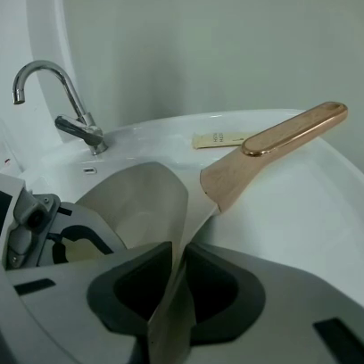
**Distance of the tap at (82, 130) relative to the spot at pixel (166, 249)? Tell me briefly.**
approx 0.290 meters

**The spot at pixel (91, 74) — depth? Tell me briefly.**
I'd say 0.353 meters.

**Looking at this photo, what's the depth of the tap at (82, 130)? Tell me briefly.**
Roughly 0.236 meters from the viewpoint.

